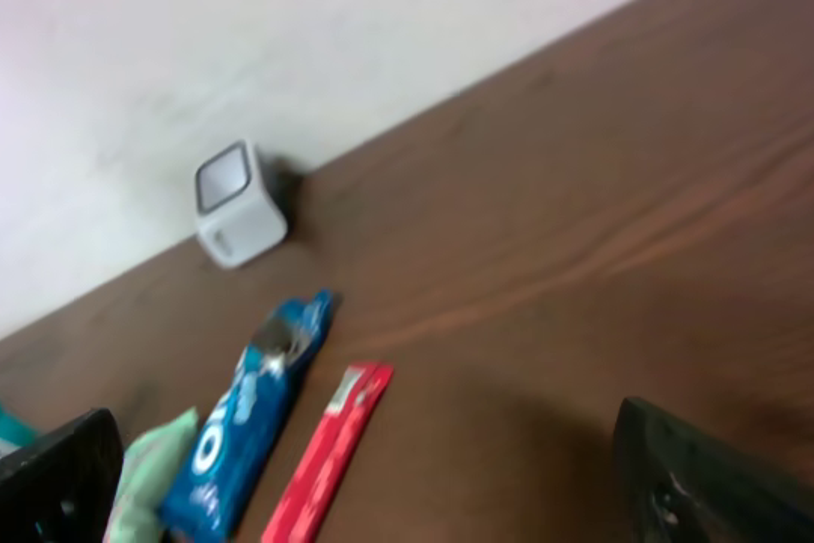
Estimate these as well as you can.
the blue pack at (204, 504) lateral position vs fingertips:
Left: 90 millimetres
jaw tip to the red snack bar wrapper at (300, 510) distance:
189 millimetres
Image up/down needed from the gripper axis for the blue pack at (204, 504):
Down
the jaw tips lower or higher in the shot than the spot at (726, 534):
Higher
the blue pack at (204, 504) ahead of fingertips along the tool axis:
127 millimetres
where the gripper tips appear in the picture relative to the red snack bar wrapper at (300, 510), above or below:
Above
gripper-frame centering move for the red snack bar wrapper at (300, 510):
Left: 31 millimetres, down: 152 millimetres
